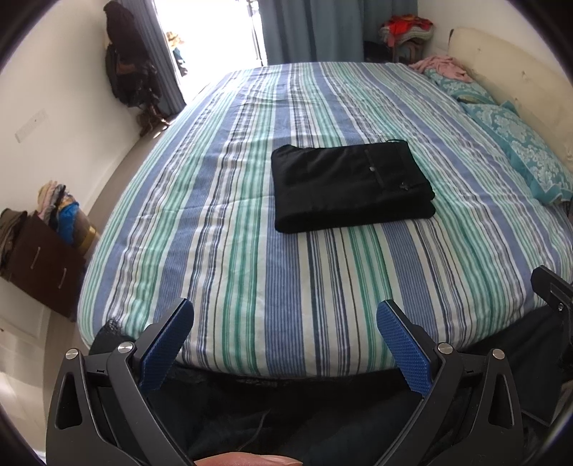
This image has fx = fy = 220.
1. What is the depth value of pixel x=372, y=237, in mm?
Approx. 355mm.
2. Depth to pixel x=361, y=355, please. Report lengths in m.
Approx. 0.257m.
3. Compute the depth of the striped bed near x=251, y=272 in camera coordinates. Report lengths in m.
Approx. 0.347m.
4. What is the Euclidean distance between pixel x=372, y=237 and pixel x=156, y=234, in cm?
Approx. 44.1cm.
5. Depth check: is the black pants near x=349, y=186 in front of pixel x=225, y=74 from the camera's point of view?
Yes.
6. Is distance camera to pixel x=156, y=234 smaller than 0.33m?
No.
